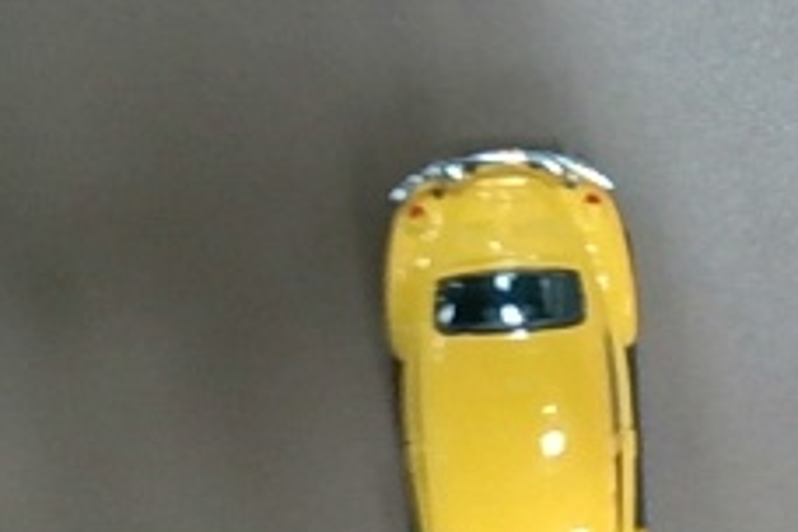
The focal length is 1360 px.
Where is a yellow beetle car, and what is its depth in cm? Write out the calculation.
Location: (509, 239)
Edge pixels: (405, 436), (636, 421)
Apparent size = sqrt((636 - 405)^2 + (436 - 421)^2) = 231 px
Real size: about 4.1 cm
Depth = focal length * real size / apparent size = 1360 * 4.1 / 231 = 24.1 cm
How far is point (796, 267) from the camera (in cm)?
26.7
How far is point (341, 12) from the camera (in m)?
0.258
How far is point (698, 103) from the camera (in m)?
0.261
